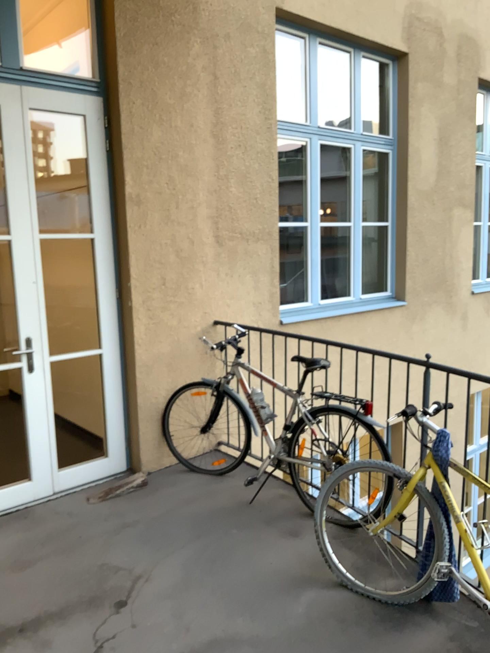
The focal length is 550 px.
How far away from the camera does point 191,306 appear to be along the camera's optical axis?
4.06 m

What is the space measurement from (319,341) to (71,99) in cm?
219

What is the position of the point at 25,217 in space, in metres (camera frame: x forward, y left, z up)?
(3.36, 1.34, 0.63)

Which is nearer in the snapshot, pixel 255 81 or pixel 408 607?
pixel 408 607

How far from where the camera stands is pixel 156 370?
3.92 m

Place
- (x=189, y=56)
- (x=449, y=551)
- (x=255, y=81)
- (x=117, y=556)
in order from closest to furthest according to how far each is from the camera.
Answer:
(x=449, y=551) → (x=117, y=556) → (x=189, y=56) → (x=255, y=81)

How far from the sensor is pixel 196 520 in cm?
322

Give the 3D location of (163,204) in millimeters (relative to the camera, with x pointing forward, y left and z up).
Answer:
(3844, 566, 809)

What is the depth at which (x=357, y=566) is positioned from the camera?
2656mm

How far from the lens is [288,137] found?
480 centimetres

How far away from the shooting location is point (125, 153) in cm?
360

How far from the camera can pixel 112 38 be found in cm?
348

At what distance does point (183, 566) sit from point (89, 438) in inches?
70.9

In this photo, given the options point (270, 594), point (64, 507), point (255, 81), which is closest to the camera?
point (270, 594)

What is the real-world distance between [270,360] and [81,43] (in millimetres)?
2791

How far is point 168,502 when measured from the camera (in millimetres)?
3469

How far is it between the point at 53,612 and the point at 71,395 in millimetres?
2236

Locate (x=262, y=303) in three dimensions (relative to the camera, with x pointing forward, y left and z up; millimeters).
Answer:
(4477, -155, 129)

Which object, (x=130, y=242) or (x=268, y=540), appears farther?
(x=130, y=242)

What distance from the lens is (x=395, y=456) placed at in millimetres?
2590

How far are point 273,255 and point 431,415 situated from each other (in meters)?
2.21

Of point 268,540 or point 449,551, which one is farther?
point 268,540

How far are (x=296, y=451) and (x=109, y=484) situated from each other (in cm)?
129
